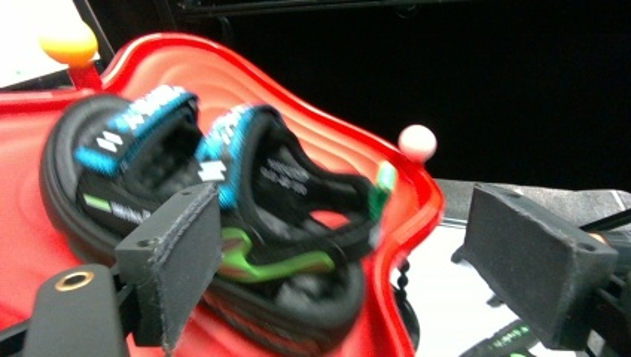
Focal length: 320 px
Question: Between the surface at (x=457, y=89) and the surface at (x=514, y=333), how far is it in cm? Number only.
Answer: 109

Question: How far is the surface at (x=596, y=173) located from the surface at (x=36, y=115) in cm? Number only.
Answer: 177

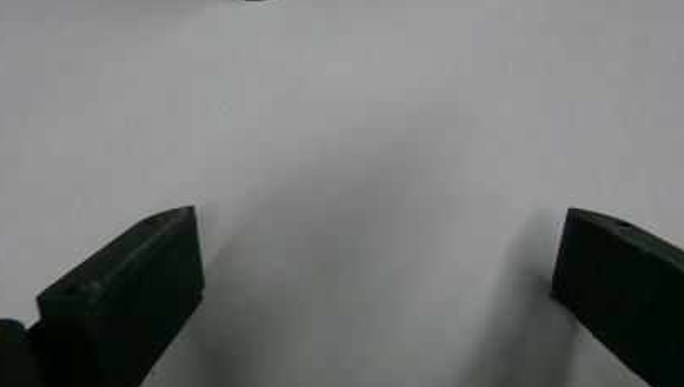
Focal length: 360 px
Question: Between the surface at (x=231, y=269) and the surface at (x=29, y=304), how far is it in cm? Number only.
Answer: 6

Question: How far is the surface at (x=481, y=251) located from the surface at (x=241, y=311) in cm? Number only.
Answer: 7

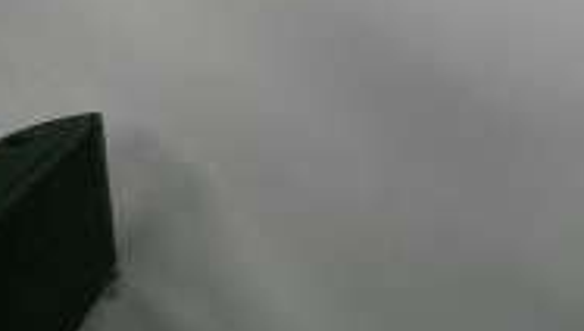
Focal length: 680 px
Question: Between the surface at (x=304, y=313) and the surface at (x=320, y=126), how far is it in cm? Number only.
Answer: 3

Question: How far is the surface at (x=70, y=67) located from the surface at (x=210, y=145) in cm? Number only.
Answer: 3

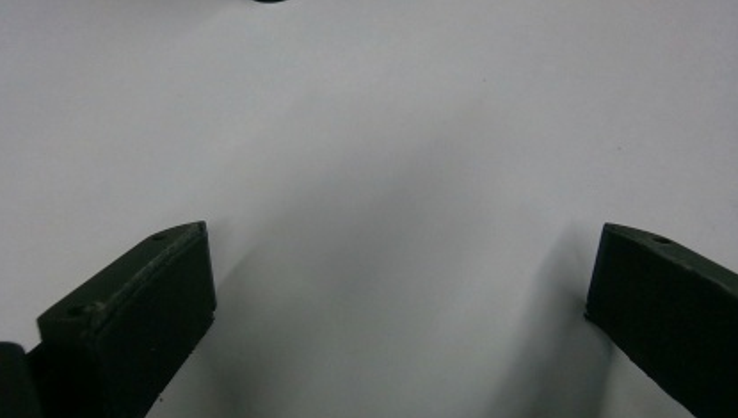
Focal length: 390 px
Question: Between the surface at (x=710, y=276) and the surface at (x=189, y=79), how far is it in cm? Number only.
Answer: 15

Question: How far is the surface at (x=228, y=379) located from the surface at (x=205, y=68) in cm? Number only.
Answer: 11

